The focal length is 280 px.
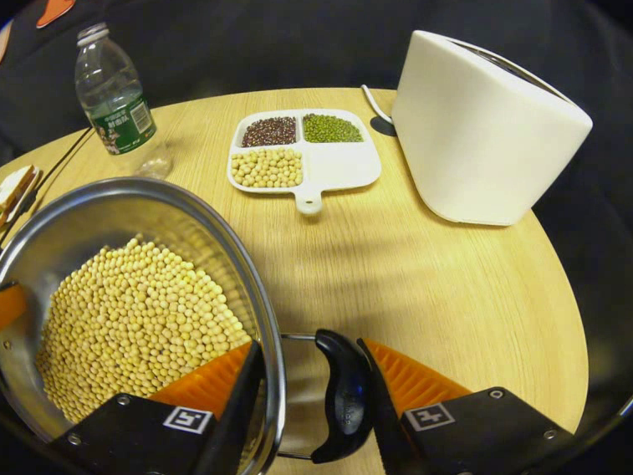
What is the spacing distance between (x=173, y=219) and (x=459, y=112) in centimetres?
21.7

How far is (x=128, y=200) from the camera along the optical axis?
15.2 centimetres

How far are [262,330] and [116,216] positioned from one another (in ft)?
0.50

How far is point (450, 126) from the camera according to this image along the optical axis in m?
0.17

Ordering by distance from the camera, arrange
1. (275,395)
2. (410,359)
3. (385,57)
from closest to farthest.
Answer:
(275,395) < (410,359) < (385,57)

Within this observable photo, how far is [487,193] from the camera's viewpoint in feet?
0.61

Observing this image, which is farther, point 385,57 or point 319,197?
point 385,57

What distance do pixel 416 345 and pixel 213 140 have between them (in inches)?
13.26

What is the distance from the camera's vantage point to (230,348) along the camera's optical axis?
154mm

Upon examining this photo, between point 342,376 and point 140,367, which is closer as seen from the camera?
point 342,376

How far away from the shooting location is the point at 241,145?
11.17 inches

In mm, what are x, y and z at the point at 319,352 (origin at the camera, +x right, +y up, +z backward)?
(3, -90, -170)

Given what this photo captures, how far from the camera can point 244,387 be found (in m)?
0.10

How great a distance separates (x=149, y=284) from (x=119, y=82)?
20.5 cm

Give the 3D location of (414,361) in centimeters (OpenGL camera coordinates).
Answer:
(4.9, -7.0, -11.3)

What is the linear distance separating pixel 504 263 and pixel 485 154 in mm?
126

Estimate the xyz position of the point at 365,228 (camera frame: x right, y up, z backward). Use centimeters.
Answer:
(4.3, 0.8, -23.0)

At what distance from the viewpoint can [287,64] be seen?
401mm

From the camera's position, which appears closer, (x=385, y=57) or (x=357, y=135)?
(x=357, y=135)

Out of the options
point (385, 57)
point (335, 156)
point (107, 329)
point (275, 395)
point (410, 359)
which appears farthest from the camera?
point (385, 57)

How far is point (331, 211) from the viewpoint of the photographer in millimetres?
241

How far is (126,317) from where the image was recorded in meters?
0.16

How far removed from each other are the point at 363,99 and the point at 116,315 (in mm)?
453
